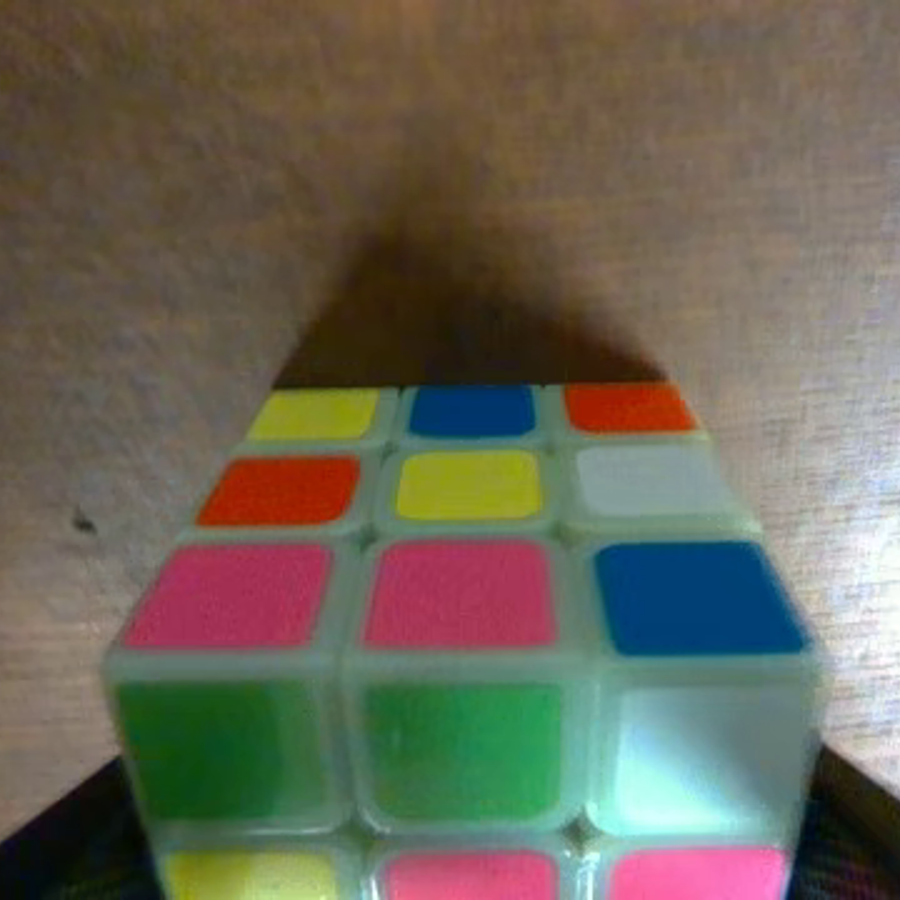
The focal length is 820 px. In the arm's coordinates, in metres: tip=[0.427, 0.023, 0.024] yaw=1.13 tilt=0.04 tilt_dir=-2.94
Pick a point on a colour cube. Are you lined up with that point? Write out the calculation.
Colour cube: pixel (461, 658)
Spot straight below the gripper: (484, 579)
Offset right in the picture ≈ -0.001 m
Offset up in the picture ≈ 0.030 m, ignoring height (the point only appears below the landing spot because of the viewpoint)
Picture right, in the arm's axes = (cos(yaw), sin(yaw)) = (cos(1.13), sin(1.13)) = (0.427, 0.904)
Picture up, in the arm's axes = (-sin(yaw), cos(yaw)) = (-0.904, 0.427)
Move = offset right × picture right + offset up × picture up = -0.001 × (0.427, 0.904) + 0.030 × (-0.904, 0.427) = (-0.028, 0.012) m
Target = tip + move = (0.427, 0.023) + (-0.028, 0.012) = (0.399, 0.035) m
Length of the move = √((-0.028)² + 0.012²) = 0.030 m
Lined up (within 0.02 m)? 0.030 ≥ 0.02, so no
